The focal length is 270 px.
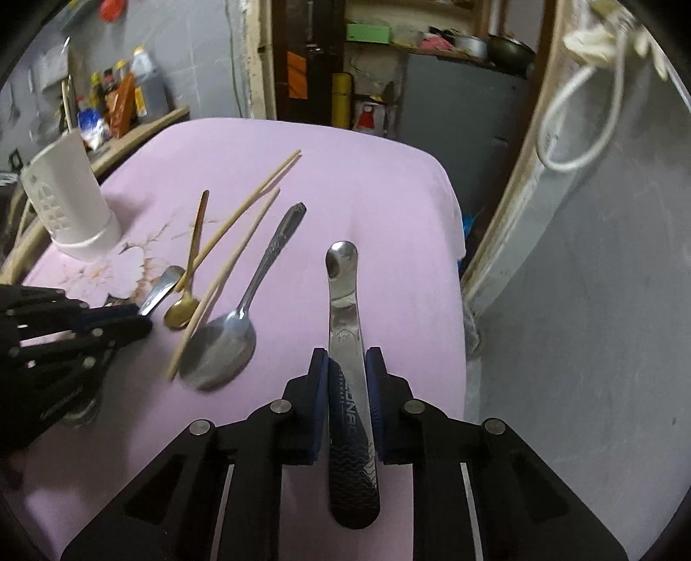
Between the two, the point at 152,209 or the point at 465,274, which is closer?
the point at 152,209

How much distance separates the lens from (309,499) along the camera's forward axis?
0.092 meters

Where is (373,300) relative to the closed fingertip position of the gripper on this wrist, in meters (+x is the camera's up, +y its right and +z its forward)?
(0.029, 0.017, 0.028)

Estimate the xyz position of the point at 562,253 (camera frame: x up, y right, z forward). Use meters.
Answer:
(0.087, 0.560, 0.500)

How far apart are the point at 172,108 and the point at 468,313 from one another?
4.029 feet

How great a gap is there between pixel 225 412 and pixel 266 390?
1.01 inches

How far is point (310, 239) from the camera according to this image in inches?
7.49

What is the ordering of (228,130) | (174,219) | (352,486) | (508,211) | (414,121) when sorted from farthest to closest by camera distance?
(414,121) > (508,211) > (228,130) > (174,219) > (352,486)

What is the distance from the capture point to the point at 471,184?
948 millimetres

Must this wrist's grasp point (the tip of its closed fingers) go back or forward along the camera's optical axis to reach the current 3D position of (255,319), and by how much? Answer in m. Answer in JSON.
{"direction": "forward", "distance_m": 0.020}

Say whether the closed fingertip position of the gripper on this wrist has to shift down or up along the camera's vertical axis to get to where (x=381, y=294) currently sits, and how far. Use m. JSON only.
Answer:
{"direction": "up", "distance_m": 0.033}

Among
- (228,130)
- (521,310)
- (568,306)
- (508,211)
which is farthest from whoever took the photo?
(521,310)

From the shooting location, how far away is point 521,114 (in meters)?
0.476

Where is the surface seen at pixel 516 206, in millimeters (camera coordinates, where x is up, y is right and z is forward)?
(225, 478, 593)

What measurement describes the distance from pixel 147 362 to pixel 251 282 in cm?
8.8

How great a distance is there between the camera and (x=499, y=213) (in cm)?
66.9

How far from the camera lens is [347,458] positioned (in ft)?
0.297

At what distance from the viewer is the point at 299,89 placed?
1068 millimetres

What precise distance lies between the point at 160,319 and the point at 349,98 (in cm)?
163.9

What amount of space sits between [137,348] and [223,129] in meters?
0.348

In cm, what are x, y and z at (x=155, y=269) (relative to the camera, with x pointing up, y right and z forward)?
(1.5, -14.9, 17.2)

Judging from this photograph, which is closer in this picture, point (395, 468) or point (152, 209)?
point (395, 468)

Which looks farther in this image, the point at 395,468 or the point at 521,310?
the point at 521,310

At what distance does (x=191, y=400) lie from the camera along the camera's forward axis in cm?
11.7

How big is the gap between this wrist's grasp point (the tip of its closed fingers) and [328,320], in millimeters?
28

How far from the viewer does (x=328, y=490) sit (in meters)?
0.093

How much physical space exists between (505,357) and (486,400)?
0.547 ft
